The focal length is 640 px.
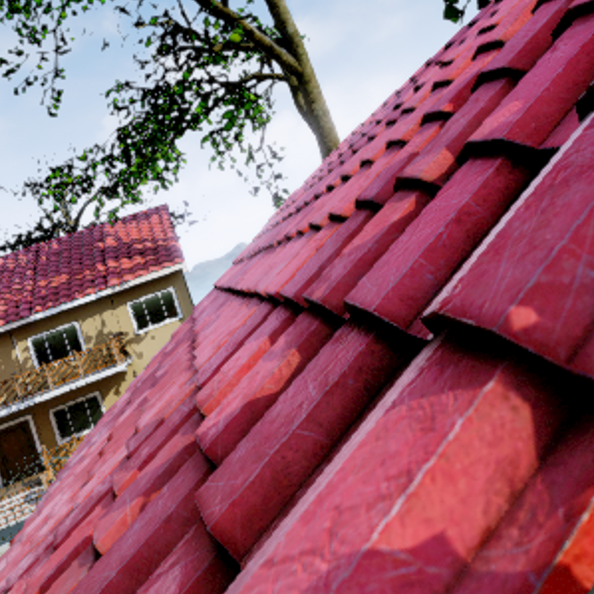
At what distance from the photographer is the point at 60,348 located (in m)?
28.0

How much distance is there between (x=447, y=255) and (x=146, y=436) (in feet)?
8.16

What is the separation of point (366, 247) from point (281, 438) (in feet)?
2.46

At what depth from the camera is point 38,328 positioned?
2786 centimetres

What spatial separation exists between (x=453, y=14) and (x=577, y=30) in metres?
4.32

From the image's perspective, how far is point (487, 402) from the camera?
2.50ft

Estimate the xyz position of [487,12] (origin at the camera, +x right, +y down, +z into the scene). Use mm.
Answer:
(1422, -2105, 4308)

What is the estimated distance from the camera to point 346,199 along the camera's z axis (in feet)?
9.99

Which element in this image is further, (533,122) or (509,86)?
(509,86)

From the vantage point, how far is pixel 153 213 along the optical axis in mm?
32481

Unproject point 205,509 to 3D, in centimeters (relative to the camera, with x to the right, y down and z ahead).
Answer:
(-16, 38, 133)

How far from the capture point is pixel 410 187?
1962 millimetres

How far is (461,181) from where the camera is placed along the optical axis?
142 cm

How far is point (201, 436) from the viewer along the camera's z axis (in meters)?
1.89

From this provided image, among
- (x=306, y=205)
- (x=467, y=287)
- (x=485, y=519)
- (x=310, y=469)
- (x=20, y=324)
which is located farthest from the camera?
(x=20, y=324)

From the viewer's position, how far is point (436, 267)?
129cm

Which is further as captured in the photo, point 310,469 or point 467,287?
point 310,469

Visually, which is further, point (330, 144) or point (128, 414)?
point (330, 144)

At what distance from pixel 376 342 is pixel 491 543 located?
0.63 m

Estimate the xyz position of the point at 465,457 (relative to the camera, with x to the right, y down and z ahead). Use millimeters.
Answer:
(191, 171, 745)

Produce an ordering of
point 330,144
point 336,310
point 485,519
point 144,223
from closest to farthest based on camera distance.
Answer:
point 485,519 → point 336,310 → point 330,144 → point 144,223

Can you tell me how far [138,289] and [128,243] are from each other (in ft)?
10.4

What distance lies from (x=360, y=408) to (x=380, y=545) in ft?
1.69
